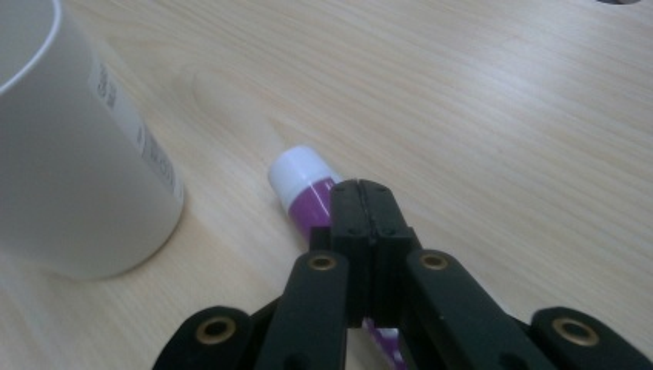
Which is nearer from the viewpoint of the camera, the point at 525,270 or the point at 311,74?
the point at 525,270

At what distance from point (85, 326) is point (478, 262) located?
0.579 ft

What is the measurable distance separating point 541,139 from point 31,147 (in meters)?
0.22

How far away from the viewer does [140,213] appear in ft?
0.44

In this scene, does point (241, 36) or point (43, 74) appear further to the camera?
point (241, 36)

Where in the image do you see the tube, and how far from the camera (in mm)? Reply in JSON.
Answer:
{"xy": [301, 174], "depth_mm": 148}

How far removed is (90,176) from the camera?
0.349ft

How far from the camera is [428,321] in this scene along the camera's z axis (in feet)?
0.20

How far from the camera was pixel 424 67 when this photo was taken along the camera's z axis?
0.22 metres

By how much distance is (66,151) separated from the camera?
9.6cm

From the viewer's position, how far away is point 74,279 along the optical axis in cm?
15.7

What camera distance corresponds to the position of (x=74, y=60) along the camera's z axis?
9.7cm

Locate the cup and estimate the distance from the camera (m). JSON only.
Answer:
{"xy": [76, 178], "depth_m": 0.103}

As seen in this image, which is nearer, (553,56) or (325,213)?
(325,213)

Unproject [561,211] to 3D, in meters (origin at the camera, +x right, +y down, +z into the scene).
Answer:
(0.114, 0.013, 0.161)

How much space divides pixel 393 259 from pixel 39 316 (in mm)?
167

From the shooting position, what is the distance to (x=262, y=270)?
0.15m

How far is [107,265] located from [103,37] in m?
0.20

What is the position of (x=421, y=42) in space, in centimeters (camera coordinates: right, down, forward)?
(6.5, -9.8, 22.9)
